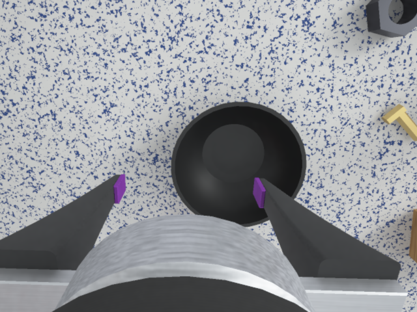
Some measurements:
From where the camera sits, does pixel (300, 19) lie nearer than pixel (368, 200)? Answer: Yep.
Compute the depth of pixel (305, 196) in camera coordinates. I need it in cm. Answer: 27.4cm.
Please compute the straight-line distance between the bowl near (235, 160) and the hex key near (404, 122). I need it in cm. Answer: 13.8cm.
I want to know how far the nut near (406, 21) is from the camera. I need it in cm. Answer: 21.8cm.
